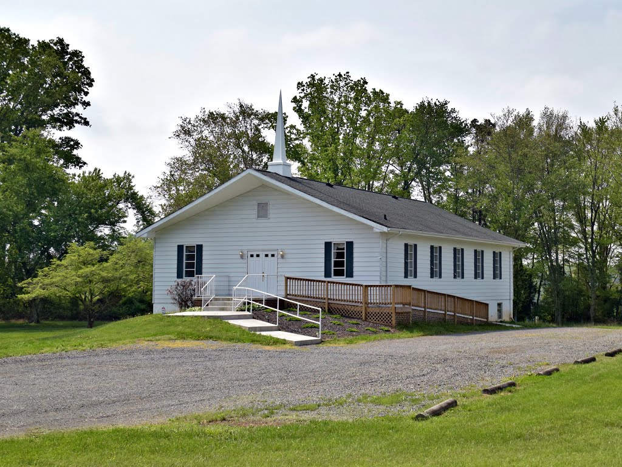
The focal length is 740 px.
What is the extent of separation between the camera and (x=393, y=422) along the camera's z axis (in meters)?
9.02

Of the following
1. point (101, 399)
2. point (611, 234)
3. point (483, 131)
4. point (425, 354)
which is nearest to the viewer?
point (101, 399)

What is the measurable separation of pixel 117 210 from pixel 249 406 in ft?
119

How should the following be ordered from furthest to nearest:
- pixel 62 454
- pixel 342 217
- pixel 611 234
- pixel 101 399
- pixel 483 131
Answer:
pixel 483 131 → pixel 611 234 → pixel 342 217 → pixel 101 399 → pixel 62 454

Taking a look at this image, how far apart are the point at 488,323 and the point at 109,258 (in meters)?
18.4

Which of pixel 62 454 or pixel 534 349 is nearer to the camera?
pixel 62 454

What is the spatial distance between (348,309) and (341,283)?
0.94m

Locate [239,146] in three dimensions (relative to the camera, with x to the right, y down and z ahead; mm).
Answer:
(-5249, -6357, 53875)

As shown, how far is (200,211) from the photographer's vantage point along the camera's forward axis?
3052 cm

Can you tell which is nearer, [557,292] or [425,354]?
[425,354]

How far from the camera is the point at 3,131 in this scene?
43031 millimetres

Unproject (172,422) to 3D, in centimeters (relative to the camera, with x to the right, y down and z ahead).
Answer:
(-174, 238, 932)

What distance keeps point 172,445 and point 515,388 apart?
567 cm

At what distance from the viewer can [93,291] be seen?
33250 mm

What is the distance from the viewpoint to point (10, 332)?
106 ft

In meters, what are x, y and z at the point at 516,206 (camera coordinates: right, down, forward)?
(11.81, -1.56, 42.56)

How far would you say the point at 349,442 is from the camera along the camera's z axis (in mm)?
8141

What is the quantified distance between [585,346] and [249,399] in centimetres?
1042

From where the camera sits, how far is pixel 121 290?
114 ft

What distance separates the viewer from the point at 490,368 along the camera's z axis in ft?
45.4

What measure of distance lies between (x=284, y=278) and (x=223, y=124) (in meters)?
28.9

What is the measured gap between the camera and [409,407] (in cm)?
1005
